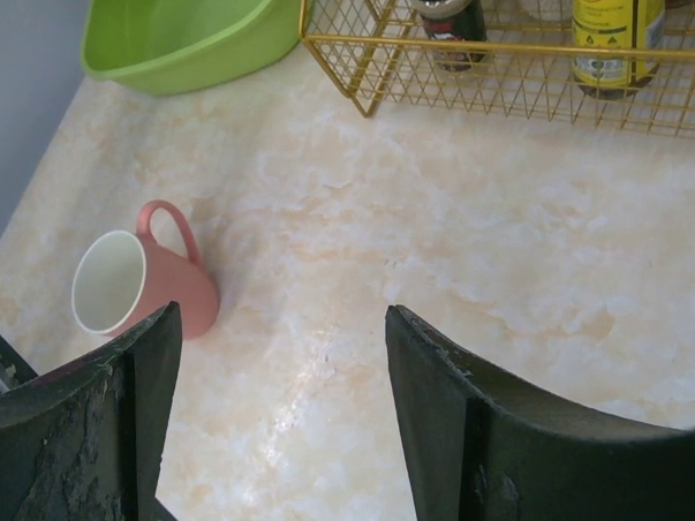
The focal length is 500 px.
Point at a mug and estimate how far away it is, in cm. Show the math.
Pixel: (111, 301)
Edge pixels: (78, 267), (204, 269)
Size in pixels = sqrt((204 - 78)**2 + (269 - 267)**2) = 126 px
True size ~ 10.2 cm
Distance = focal length * true size / size in pixels = 500 * 10.2 / 126 = 40.5 cm
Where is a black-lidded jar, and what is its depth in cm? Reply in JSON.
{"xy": [460, 7], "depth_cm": 28.8}
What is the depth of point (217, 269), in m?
0.464
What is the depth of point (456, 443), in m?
0.087
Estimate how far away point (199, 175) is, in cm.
51.2
